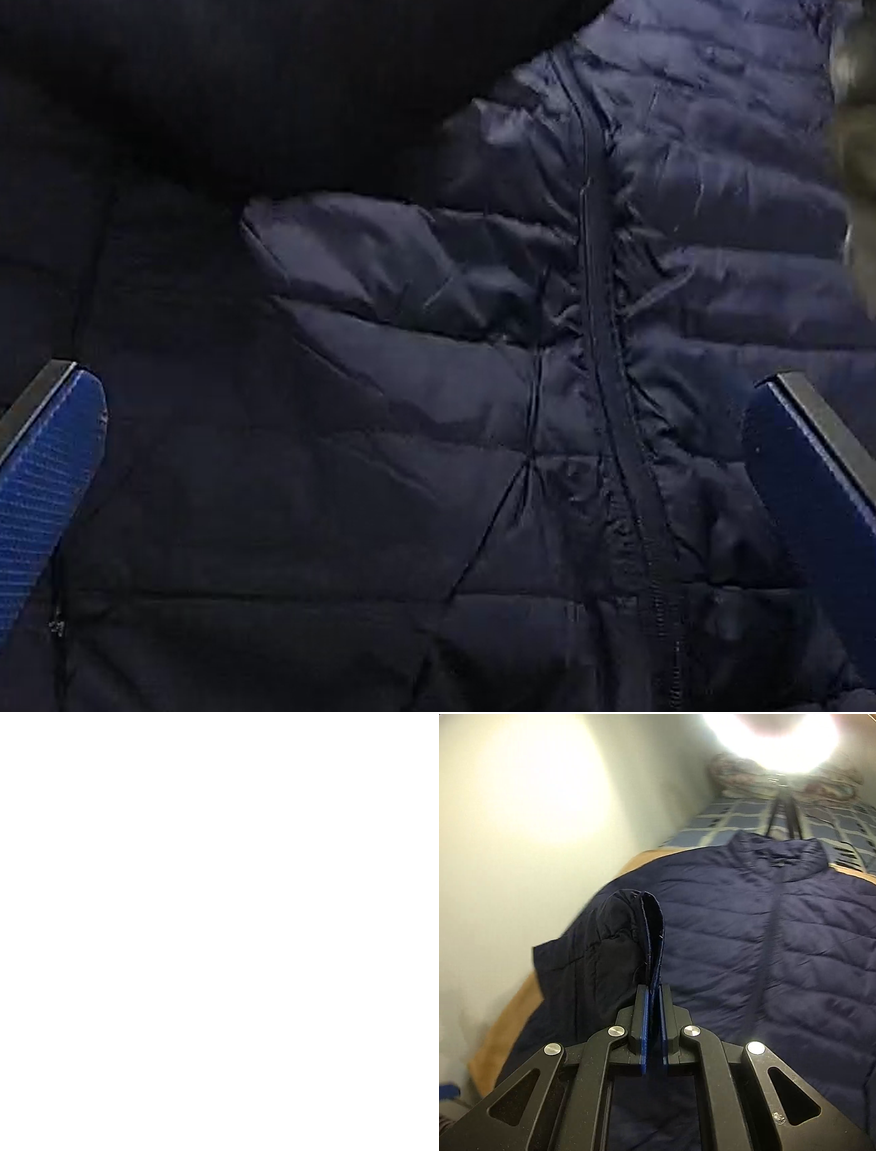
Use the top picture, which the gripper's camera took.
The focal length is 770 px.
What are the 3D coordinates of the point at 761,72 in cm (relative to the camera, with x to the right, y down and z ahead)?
(20.6, -16.8, 43.0)

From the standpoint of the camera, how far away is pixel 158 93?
0.816 feet

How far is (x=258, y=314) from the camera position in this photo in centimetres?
26.1

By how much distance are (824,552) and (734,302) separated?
0.849 ft

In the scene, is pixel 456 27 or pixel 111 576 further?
pixel 456 27

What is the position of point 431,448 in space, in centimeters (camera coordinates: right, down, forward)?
(-0.2, 3.0, 25.4)

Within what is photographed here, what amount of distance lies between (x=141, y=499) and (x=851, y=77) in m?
0.231

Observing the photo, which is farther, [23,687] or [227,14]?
[227,14]

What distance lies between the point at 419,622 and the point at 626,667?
2.73 inches

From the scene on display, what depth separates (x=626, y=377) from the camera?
0.979 ft

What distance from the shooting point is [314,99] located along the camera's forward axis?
0.256 meters

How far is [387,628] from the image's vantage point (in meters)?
0.219

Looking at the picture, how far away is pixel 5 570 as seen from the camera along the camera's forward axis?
0.084 meters

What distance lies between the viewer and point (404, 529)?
23.5 centimetres

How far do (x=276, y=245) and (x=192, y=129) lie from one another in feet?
0.171

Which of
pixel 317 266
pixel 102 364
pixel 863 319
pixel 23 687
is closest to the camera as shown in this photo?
pixel 23 687

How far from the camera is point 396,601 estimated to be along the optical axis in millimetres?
223

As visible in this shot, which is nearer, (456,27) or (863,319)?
(456,27)

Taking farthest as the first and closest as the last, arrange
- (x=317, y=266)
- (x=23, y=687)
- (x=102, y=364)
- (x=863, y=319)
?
(x=863, y=319) > (x=317, y=266) > (x=102, y=364) > (x=23, y=687)

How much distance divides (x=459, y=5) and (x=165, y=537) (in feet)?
0.639

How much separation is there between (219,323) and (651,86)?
0.259 metres

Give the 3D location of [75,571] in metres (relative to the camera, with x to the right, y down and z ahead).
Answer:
(-0.106, 0.071, 0.209)

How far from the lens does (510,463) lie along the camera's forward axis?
0.855ft
